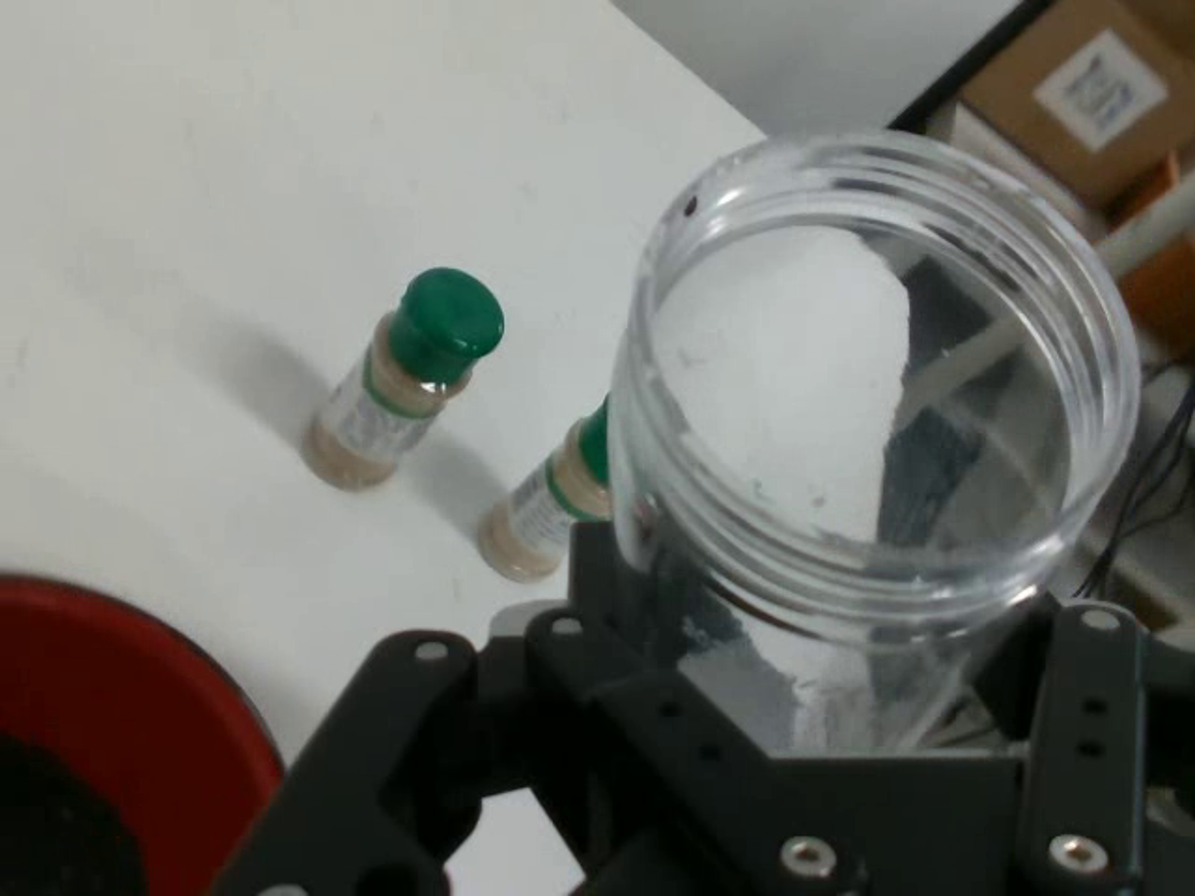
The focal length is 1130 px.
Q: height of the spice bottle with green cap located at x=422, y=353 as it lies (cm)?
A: Its top is 10.1 centimetres up.
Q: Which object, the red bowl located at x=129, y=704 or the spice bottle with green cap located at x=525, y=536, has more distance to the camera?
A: The spice bottle with green cap is the more distant one.
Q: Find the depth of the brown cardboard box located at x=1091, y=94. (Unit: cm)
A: About 116.7 centimetres.
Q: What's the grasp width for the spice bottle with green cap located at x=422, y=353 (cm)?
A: I'd say 3.3 centimetres.
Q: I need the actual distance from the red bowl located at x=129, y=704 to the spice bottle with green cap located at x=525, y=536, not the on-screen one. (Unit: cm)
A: Around 16.7 centimetres, point to point.
